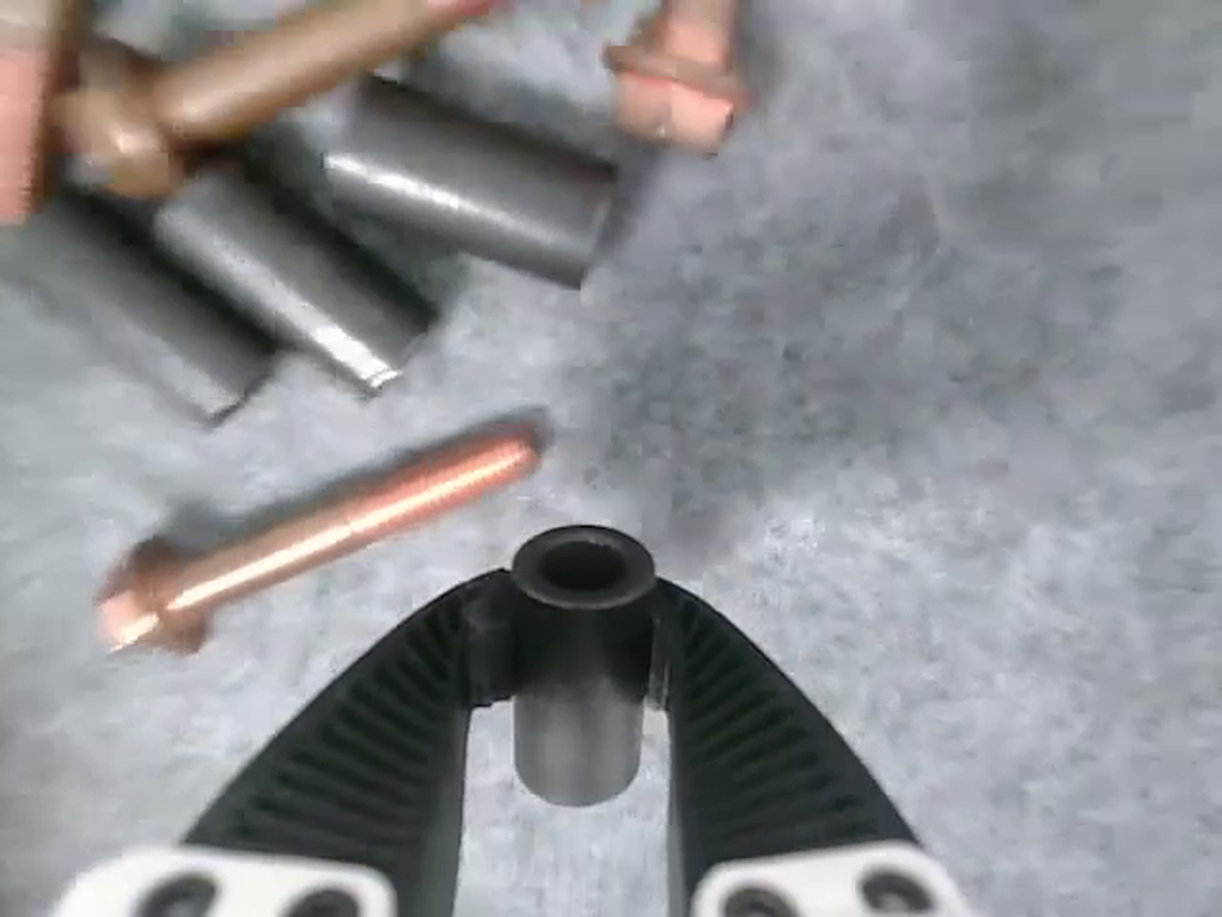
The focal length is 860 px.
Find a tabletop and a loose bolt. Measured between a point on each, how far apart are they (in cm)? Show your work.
Tabletop: pixel (955, 383), depth ~ 13.6 cm
Loose bolt: pixel (316, 533), depth ~ 13.9 cm
Gap across the image ~ 10.5 cm
Depth gap = 13.9 - 13.6 = 0.3 cm
Straight-line distance = sqrt(gap across the image**2 + depth gap**2) = sqrt(10.5**2 + 0.3**2) = 10.5 cm
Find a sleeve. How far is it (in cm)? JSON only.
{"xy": [579, 728], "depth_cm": 11.9}
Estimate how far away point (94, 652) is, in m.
0.161
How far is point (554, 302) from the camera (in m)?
0.132
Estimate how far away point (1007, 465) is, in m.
0.142
